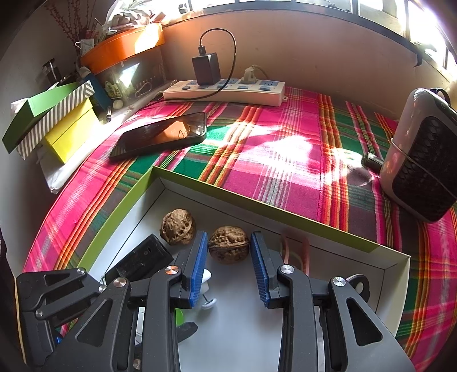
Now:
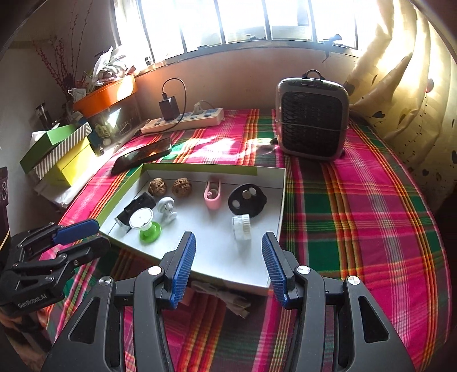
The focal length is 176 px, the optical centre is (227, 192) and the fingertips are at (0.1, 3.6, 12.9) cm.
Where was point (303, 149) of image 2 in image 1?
[410, 200]
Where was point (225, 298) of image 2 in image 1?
out of view
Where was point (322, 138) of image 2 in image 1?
[436, 194]
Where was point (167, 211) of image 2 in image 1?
[199, 295]
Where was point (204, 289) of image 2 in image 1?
out of view
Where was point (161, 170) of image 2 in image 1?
[189, 188]
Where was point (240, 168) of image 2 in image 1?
[340, 234]
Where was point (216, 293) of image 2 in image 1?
out of view
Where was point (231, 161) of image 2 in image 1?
[314, 190]
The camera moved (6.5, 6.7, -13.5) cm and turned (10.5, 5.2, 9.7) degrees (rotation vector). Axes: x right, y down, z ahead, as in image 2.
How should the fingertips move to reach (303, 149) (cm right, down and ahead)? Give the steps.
In image 1: (410, 200)
Lens distortion: too large to triangulate
Depth ≈ 25.9 cm
Right of the camera ≈ 12.2 cm
Down from the camera ≈ -6.8 cm
From the fingertips = (right, down, depth) − fingertips = (12.2, -6.8, 25.9) − (0.1, 3.6, 12.9) = (12.1, -10.4, 13.0) cm
Would closing now pinch that exact spot? no
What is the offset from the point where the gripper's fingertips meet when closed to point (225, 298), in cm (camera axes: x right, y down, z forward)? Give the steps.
In image 1: out of view, so can't triangulate
Depth ≈ 13.6 cm
Right of the camera ≈ -0.2 cm
Down from the camera ≈ 9.4 cm
From the fingertips = (right, down, depth) − fingertips = (-0.2, 9.4, 13.6) − (0.1, 3.6, 12.9) = (-0.3, 5.8, 0.7) cm
Would closing now pinch that exact spot? no
